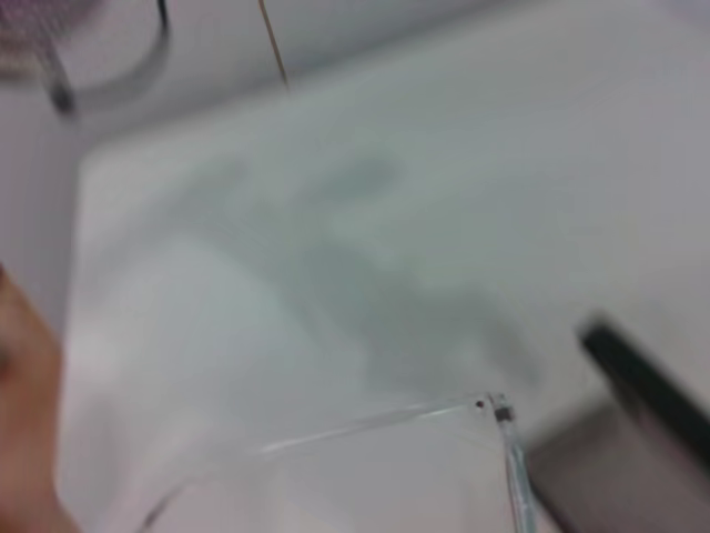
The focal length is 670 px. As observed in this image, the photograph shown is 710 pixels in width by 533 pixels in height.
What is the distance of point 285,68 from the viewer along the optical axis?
701mm

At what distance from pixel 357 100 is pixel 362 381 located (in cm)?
30.0

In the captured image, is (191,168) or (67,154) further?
(67,154)

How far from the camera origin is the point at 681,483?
1.022ft

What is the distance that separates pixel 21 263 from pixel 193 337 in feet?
1.49

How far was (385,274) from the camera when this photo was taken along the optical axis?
0.44 metres

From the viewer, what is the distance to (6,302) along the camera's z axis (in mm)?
1482

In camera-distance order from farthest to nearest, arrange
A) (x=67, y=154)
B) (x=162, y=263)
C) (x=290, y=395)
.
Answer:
1. (x=67, y=154)
2. (x=162, y=263)
3. (x=290, y=395)

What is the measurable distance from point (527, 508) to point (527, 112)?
324 mm

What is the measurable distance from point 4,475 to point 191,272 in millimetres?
903

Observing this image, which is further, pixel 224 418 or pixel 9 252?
pixel 9 252

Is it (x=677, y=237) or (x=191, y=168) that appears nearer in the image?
(x=677, y=237)

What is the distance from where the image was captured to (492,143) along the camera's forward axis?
1.696 ft

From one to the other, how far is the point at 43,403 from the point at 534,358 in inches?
44.92

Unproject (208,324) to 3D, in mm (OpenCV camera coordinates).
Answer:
(-103, 38, 449)

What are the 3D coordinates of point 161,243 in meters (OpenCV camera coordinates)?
(-0.154, -0.019, 0.517)

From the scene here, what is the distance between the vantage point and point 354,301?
1.422 ft

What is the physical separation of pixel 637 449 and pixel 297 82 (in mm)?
452

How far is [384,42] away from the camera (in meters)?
0.69

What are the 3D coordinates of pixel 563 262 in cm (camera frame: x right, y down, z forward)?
(12.4, -0.4, 41.9)

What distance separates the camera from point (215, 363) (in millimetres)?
424

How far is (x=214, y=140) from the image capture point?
59.9 cm

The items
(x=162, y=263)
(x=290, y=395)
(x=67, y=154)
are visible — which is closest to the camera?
(x=290, y=395)
